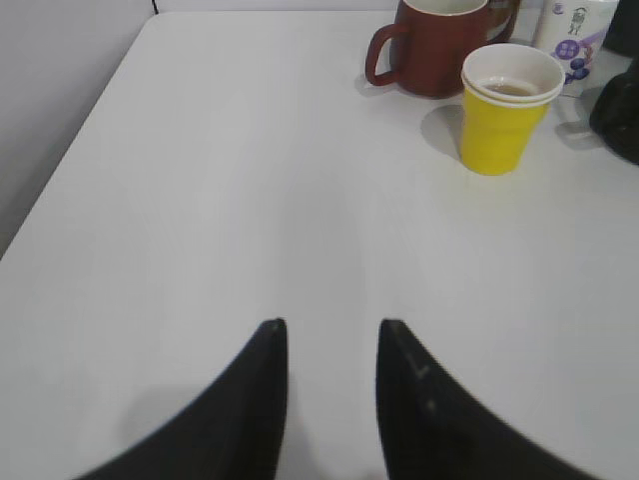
Tell me how long the cup located at (500, 120) is, end to end.
Answer:
3.8 inches.
Measure the bottle located at (615, 112) to the cup located at (500, 120), straight line.
Answer:
4.0 inches.
